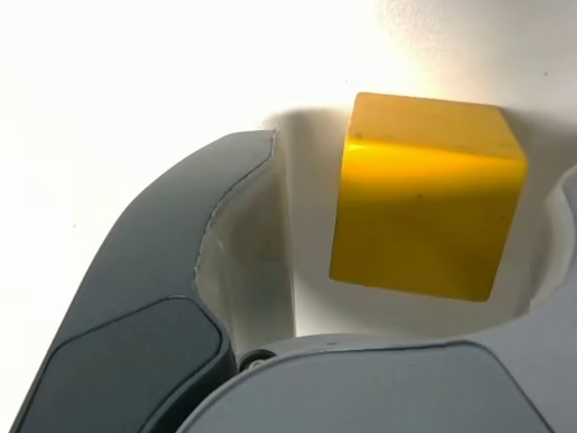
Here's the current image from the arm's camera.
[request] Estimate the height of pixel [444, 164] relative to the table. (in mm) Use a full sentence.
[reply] Relative to the table, the height of pixel [444, 164] is 43 millimetres.
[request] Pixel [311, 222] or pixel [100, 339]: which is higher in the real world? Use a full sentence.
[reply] The one that's higher is pixel [100, 339].
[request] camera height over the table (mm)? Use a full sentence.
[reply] The lens's height over the table is 148 millimetres.
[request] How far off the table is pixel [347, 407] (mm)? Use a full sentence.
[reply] Pixel [347, 407] is 108 millimetres above the table.
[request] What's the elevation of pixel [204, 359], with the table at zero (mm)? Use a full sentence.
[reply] Relative to the table, the height of pixel [204, 359] is 101 millimetres.
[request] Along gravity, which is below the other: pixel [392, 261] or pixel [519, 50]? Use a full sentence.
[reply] The one that's lower is pixel [519, 50].
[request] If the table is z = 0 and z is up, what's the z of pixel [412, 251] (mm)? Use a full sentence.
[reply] Measured up from the table, pixel [412, 251] is at 45 millimetres.
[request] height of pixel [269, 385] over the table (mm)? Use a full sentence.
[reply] Pixel [269, 385] is 106 millimetres above the table.
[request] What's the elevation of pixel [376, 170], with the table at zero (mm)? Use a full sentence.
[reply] Pixel [376, 170] is 43 millimetres above the table.
